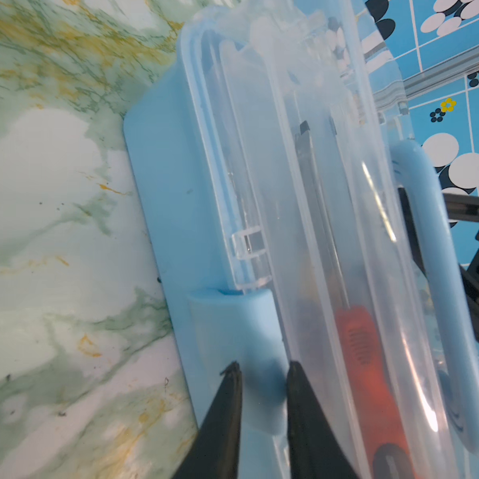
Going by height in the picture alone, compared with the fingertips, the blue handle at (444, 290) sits higher.
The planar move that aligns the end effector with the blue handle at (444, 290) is 2.5 in right and 1.0 in up.
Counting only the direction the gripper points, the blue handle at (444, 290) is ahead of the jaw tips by 0.4 in.
